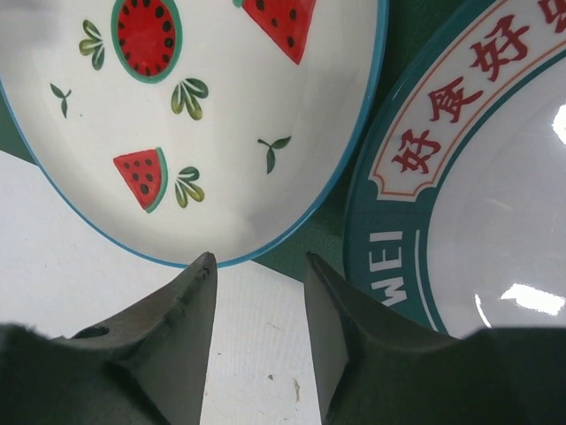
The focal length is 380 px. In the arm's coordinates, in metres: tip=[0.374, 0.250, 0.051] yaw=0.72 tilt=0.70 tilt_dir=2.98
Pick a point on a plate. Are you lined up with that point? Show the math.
Plate: at (188, 104)
Going straight down, the gripper lands at: (270, 252)
Offset right in the picture ≈ -0.048 m
Offset up in the picture ≈ 0.056 m
Picture right, in the arm's axes = (cos(yaw), sin(yaw)) = (cos(0.72), sin(0.72)) = (0.752, 0.659)
Picture up, in the arm's axes = (-sin(yaw), cos(yaw)) = (-0.659, 0.752)
Move = offset right · picture right + offset up · picture up = -0.048 · (0.752, 0.659) + 0.056 · (-0.659, 0.752) = (-0.073, 0.010) m
Goal = tip + move = (0.374, 0.250) + (-0.073, 0.010) = (0.301, 0.260) m
Distance to move = √((-0.073)² + 0.010²) = 0.074 m
Lined up (within 0.02 m)? 0.074 ≥ 0.02, so no
